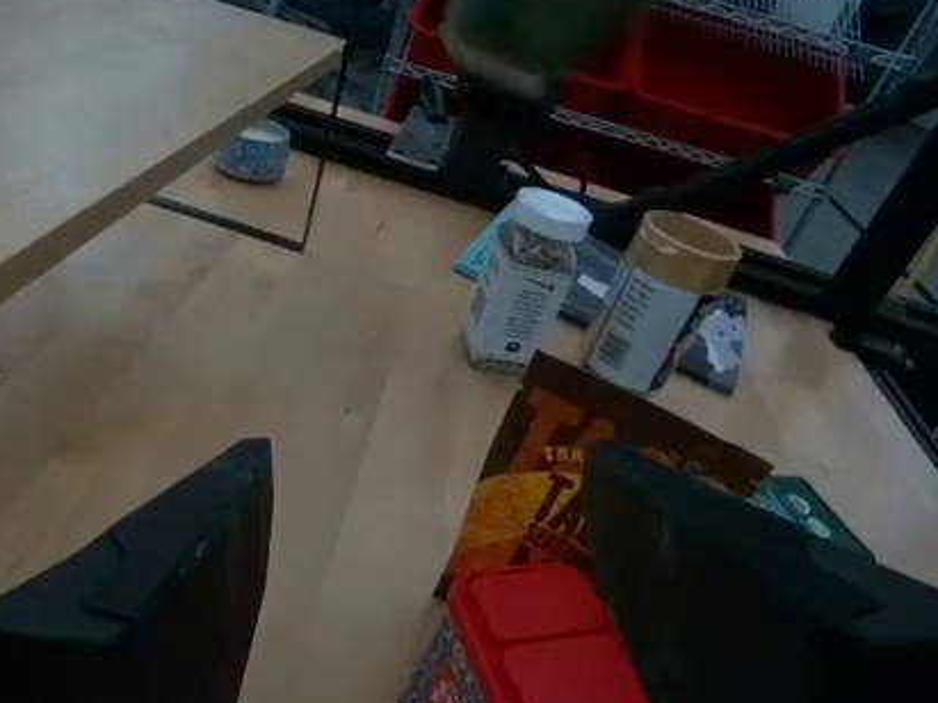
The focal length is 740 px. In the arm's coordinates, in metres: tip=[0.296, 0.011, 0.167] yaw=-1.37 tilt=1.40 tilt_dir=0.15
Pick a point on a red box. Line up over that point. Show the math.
Red box: pixel (542, 649)
Where the gripper would land: below the image
Offset right in the image ≈ 0.064 m
Offset up in the image ≈ 0.046 m
Image right, in the arm's axes = (cos(yaw), sin(yaw)) = (cos(-1.37), sin(-1.37)) = (0.199, -0.980)
Image up, in the arm's axes = (-sin(yaw), cos(yaw)) = (0.980, 0.199)
Move = offset right × image right + offset up × image up = 0.064 × (0.199, -0.980) + 0.046 × (0.980, 0.199) = (0.058, -0.054) m
New position = tip + move = (0.296, 0.011) + (0.058, -0.054) = (0.354, -0.043) m
Distance to move = √(0.058² + (-0.054)²) = 0.079 m
Lined up already (within 0.02 m)? 0.079 ≥ 0.02, so no
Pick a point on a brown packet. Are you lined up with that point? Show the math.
Brown packet: pixel (532, 475)
Where the gripper would land: below the image
Offset right in the image ≈ 0.073 m
Offset up in the image ≈ 0.116 m
Image right, in the arm's axes = (cos(yaw), sin(yaw)) = (cos(-1.37), sin(-1.37)) = (0.199, -0.980)
Image up, in the arm's axes = (-sin(yaw), cos(yaw)) = (0.980, 0.199)
Move = offset right × image right + offset up × image up = 0.073 × (0.199, -0.980) + 0.116 × (0.980, 0.199) = (0.128, -0.048) m
New position = tip + move = (0.296, 0.011) + (0.128, -0.048) = (0.424, -0.037) m
Distance to move = √(0.128² + (-0.048)²) = 0.137 m
Lined up (within 0.02 m)? 0.137 ≥ 0.02, so no
